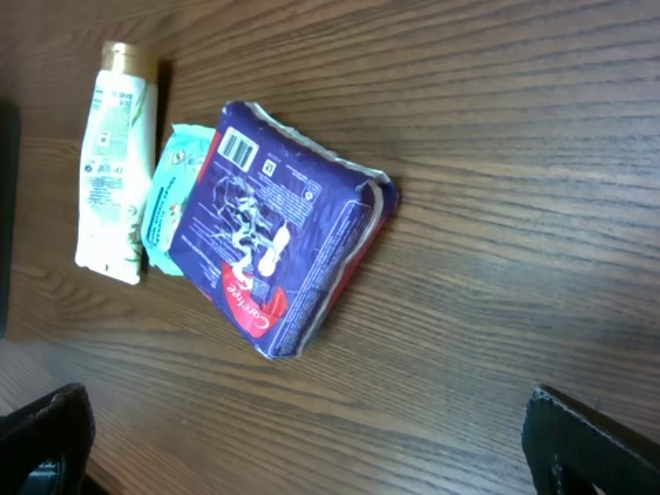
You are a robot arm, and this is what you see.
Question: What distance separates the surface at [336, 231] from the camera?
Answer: 24.6 cm

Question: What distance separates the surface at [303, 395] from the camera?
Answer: 32.6 cm

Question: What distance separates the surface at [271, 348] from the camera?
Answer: 26.8 cm

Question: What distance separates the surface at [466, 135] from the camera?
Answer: 26.4 cm

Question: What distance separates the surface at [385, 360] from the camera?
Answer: 29.1 cm

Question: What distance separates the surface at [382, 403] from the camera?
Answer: 29.2 cm

